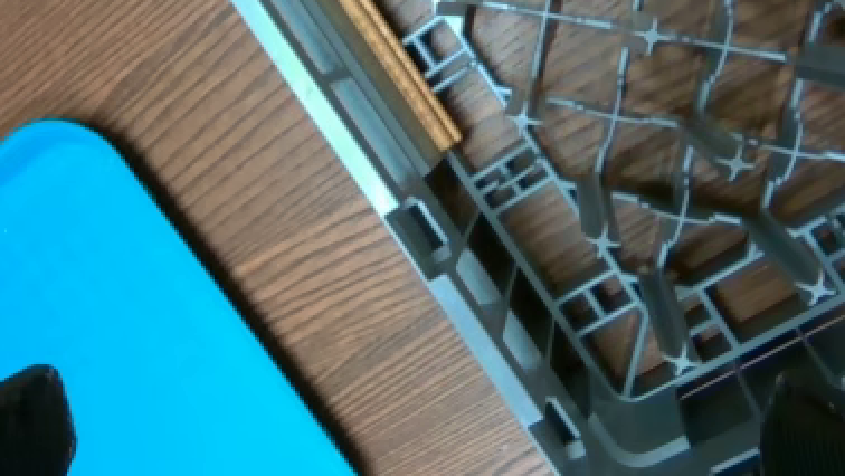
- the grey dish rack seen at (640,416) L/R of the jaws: right
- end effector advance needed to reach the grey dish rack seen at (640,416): 7.0 in
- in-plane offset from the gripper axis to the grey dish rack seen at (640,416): right by 4.0 in, then down by 7.1 in
